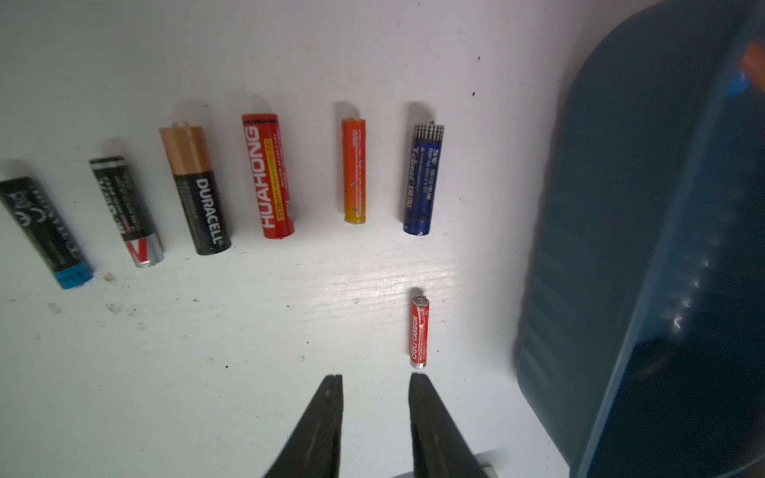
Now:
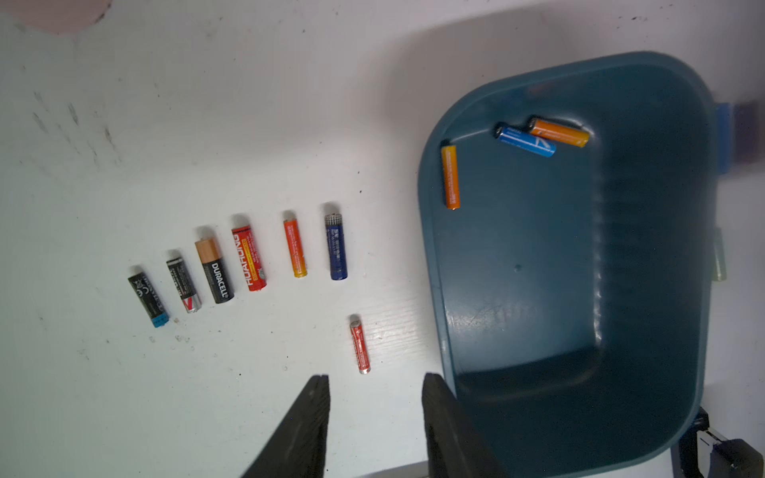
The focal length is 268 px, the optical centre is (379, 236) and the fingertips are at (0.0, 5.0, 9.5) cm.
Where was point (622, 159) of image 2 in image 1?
out of view
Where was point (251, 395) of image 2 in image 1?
[241, 395]
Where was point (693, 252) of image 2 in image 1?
out of view
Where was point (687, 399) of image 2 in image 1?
out of view
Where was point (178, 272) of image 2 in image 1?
[118, 186]
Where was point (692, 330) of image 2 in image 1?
out of view
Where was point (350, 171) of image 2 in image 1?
[467, 52]
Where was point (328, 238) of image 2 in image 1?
[417, 163]
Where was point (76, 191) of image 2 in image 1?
out of view
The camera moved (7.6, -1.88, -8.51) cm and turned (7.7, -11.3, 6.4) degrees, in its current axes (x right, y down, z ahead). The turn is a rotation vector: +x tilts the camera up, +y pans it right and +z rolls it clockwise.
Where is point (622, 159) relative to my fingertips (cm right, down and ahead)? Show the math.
Same point in image 1: out of view, so can't triangulate
Depth by eye ≈ 18.3 cm
Right of the camera ≈ 16.7 cm
Down from the camera ≈ -4.9 cm
From the fingertips = (right, down, depth) - fingertips = (16.7, -4.9, 18.3) - (0.0, 5.0, 9.5) = (16.7, -9.9, 8.8) cm
Is that point where the fingertips would close? no
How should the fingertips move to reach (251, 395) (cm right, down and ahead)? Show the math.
Same point in image 1: (241, 395)
Lens distortion: small
Corrected for the turn = (241, 395) rotated by (-7.7, 11.3, -6.4) degrees = (313, 446)
Shift in x = 313 - 251 = 62 px
Pixels from centre = 313 - 379 = -66 px
Depth = (focal length * move right - pixels from centre * move ahead) / shift = (268 * 7.6 - (-66) * (-8.51)) / 62 = (2036.8 - 561.66) / 62 = 1475.14 / 62 = 23.8 cm
Right of the camera ≈ -11.4 cm
Down from the camera ≈ 13.2 cm
From the fingertips = (right, down, depth) - fingertips = (-11.4, 13.2, 23.8) - (0.0, 5.0, 9.5) = (-11.4, 8.2, 14.3) cm
Is that point where the fingertips would close? no
